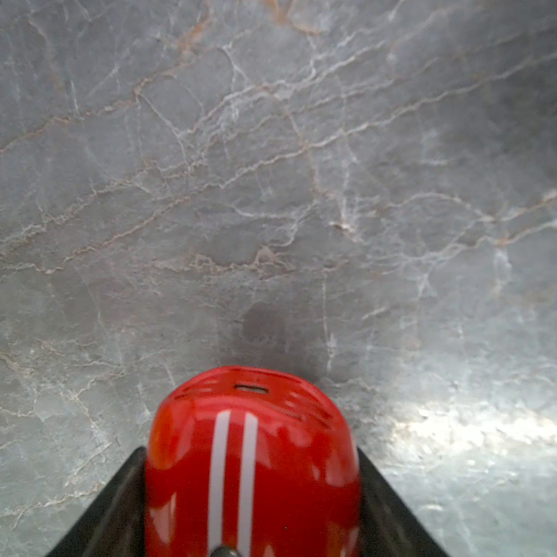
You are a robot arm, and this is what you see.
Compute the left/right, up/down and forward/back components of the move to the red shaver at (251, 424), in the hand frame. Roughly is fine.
It needs 1 mm right, 31 mm up and 14 mm back.
